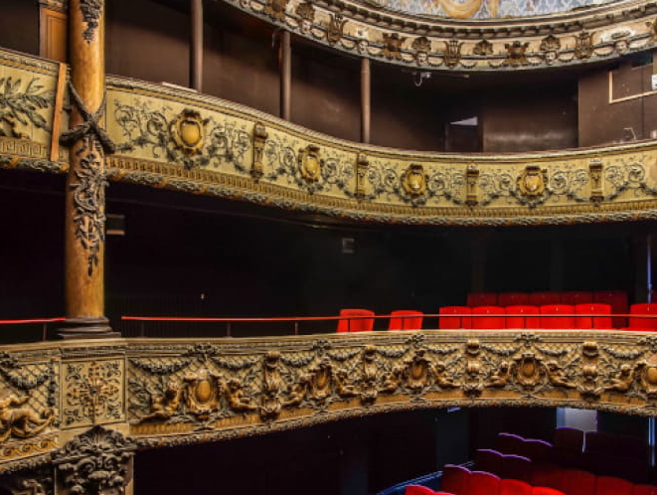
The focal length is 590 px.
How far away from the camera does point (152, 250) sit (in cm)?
924

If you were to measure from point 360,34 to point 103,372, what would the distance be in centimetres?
790

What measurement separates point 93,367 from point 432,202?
6.91 metres

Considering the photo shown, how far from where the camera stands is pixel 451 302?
13.5m

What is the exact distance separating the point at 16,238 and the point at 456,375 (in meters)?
6.82

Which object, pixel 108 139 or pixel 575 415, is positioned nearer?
pixel 108 139

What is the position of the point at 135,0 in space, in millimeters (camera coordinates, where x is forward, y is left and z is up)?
(9261, 2901, 3710)

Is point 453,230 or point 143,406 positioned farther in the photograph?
point 453,230

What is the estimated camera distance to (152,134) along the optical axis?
23.7 feet

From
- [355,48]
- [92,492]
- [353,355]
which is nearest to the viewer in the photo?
[92,492]

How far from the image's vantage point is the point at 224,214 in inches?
378

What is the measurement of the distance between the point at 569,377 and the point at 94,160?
7615 mm

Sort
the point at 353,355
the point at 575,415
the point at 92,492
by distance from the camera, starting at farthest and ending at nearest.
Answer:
the point at 575,415
the point at 353,355
the point at 92,492

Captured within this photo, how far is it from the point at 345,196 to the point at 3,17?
5.29 metres

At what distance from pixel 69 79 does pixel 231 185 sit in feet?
7.47

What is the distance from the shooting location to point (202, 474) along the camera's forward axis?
31.1 feet

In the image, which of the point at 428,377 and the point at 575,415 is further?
the point at 575,415

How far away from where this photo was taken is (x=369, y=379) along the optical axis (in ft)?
28.8

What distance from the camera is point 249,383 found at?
734 centimetres

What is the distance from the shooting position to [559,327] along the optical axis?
32.8 ft

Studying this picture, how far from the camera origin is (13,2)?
314 inches

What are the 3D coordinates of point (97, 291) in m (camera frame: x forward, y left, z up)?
(6.50, 2.51, -0.49)

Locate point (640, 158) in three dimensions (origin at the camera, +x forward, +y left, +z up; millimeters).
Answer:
(10297, -5488, 1555)
